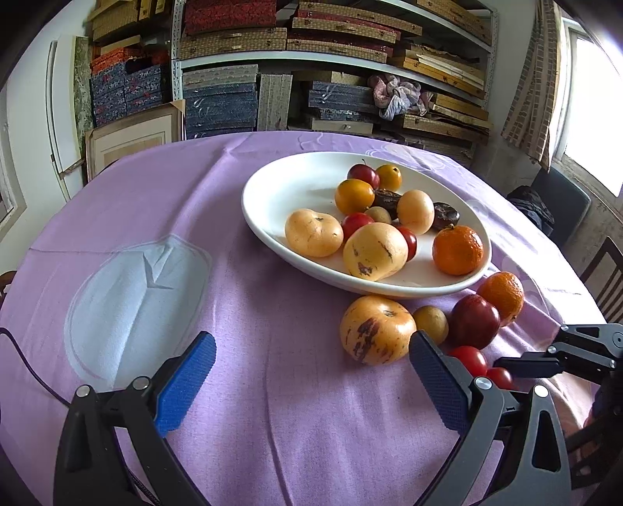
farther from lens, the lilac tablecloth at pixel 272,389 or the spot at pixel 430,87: the spot at pixel 430,87
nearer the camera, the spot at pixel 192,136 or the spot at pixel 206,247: the spot at pixel 206,247
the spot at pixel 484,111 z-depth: 104 centimetres
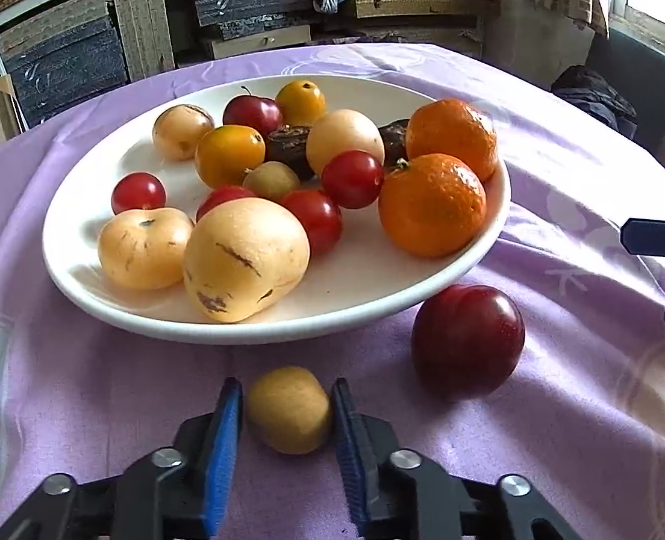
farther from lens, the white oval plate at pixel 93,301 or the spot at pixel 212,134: the spot at pixel 212,134
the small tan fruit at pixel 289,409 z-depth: 10 centimetres
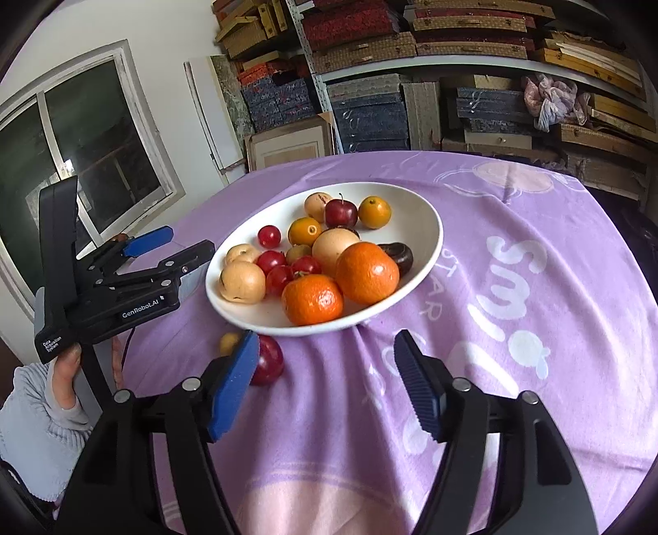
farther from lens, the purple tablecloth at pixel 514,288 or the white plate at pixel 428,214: the white plate
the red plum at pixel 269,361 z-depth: 17 centimetres
